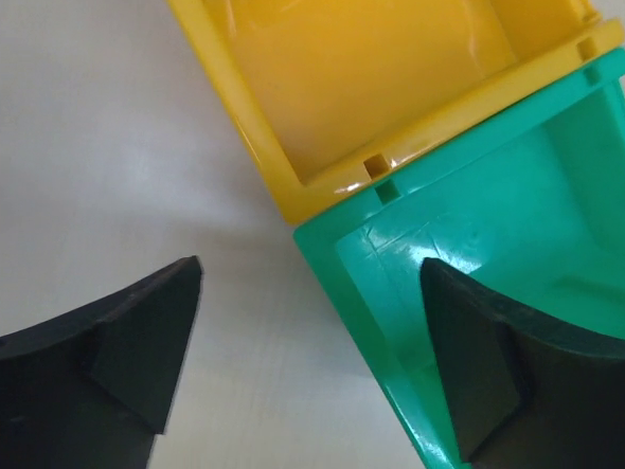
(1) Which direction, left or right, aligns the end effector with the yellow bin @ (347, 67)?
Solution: Right.
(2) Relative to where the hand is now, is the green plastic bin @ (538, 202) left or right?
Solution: Right.
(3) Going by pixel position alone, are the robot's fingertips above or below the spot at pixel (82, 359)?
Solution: Above.
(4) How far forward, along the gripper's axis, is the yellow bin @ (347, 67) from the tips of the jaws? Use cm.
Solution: ~10.8 cm.
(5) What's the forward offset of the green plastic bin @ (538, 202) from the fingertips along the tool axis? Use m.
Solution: ~0.070 m.
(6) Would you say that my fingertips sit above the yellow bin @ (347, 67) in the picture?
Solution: No.
